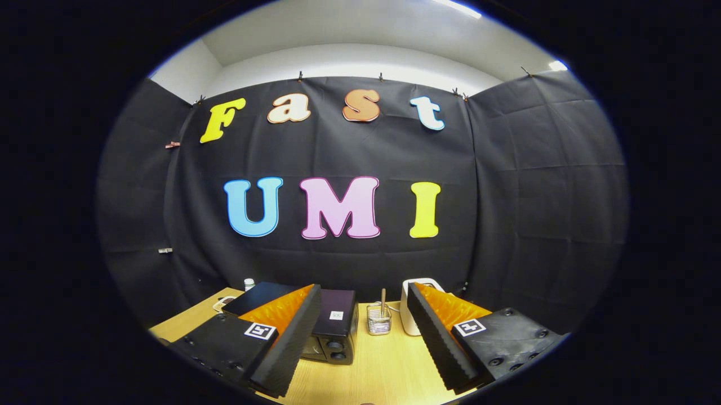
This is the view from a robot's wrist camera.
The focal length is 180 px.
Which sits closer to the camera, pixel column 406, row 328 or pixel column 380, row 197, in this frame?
Pixel column 406, row 328.
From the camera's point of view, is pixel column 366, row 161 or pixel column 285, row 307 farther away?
Pixel column 366, row 161.
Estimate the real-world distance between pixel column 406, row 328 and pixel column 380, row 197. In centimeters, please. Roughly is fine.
About 65 cm.
